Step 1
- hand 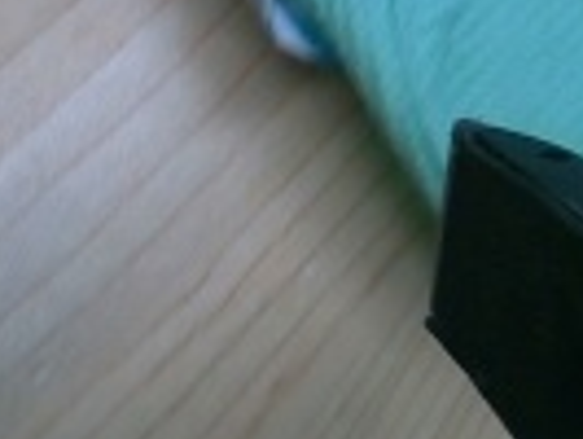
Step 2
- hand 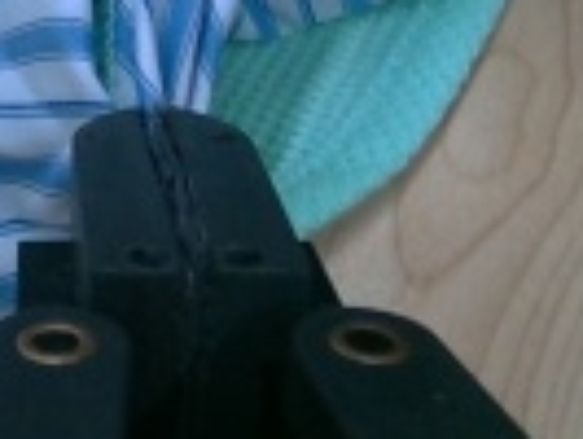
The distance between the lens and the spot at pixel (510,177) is 16 cm.
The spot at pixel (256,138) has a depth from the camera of 14 cm.
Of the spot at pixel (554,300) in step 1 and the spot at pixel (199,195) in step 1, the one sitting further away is the spot at pixel (199,195) in step 1.
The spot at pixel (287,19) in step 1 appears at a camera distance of 15 cm.
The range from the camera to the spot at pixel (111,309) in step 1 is 14 cm.
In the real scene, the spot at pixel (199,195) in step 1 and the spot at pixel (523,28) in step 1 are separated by 6 cm, point to point.
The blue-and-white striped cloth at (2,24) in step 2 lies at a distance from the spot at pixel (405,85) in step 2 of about 7 cm.
